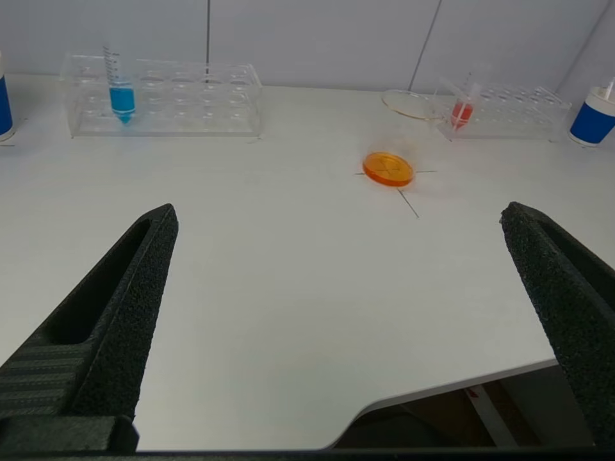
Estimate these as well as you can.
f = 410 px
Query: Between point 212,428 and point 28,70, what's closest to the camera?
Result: Point 212,428.
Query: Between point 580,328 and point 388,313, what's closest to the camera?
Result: Point 580,328.
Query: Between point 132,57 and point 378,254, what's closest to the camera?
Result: Point 378,254.
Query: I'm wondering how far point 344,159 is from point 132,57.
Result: Approximately 37.1 cm.
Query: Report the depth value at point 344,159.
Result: Approximately 57.9 cm.
